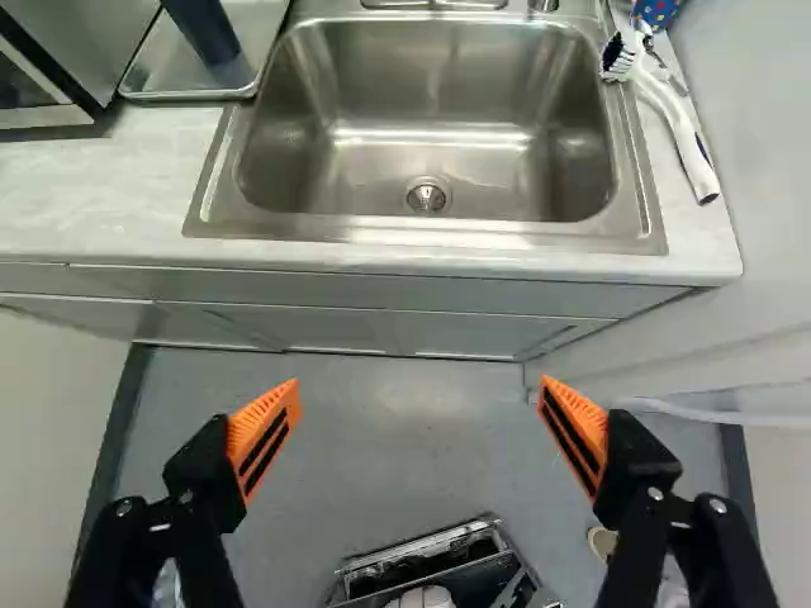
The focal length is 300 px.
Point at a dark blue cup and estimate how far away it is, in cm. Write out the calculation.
Position in the image: (204, 28)
Edge pixels: (194, 49), (230, 24)
Apparent size = √((230 - 194)² + (49 - 24)²) = 44 px
True size ≈ 6.8 cm
Distance = focal length × true size / apparent size = 300 × 6.8 / 44 = 46.4 cm
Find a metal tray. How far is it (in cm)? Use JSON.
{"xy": [152, 76], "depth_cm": 45.8}
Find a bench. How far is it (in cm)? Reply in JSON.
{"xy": [76, 190], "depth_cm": 41.9}
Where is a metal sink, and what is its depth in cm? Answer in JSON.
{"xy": [417, 233], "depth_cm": 38.5}
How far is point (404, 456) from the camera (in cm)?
107.9
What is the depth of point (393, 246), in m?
0.38
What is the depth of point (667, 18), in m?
0.45
